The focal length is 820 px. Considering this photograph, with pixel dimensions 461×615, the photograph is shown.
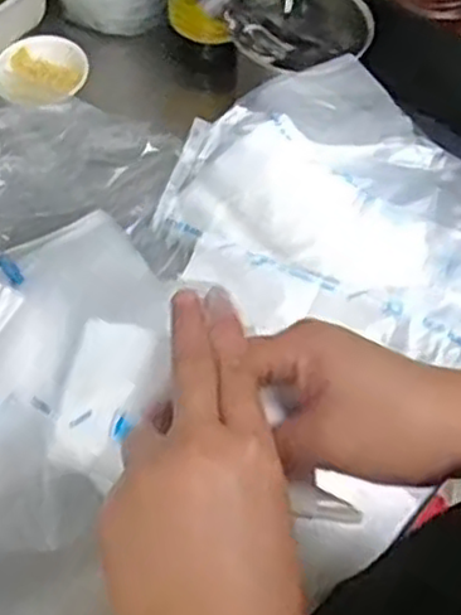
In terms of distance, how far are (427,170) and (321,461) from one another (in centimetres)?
28.9

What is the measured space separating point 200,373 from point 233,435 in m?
0.03

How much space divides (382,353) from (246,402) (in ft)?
0.21

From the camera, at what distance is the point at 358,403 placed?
1.154ft

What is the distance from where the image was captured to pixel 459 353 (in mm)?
498

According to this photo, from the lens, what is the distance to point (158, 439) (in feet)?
1.07

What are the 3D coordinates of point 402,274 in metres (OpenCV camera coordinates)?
(0.106, -0.023, 0.529)

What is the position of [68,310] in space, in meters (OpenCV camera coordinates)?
(-0.093, 0.001, 0.467)

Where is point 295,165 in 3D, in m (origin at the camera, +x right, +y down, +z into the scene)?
(0.044, -0.096, 0.553)

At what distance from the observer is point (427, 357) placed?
1.645ft

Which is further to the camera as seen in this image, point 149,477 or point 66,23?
point 66,23

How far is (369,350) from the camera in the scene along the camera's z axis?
1.196ft

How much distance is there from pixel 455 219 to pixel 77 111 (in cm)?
26.2

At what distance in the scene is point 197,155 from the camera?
54.1 centimetres

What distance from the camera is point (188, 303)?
378 millimetres

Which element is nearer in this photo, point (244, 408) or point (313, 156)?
point (244, 408)

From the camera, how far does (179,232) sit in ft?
1.78

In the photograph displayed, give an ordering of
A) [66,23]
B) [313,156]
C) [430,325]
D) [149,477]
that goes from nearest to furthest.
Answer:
[149,477]
[430,325]
[313,156]
[66,23]

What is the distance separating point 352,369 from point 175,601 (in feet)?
0.38

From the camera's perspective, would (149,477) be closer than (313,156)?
Yes

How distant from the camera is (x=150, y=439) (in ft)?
1.08

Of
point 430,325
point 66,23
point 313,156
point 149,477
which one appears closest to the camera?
point 149,477

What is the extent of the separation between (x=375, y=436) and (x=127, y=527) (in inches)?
4.24
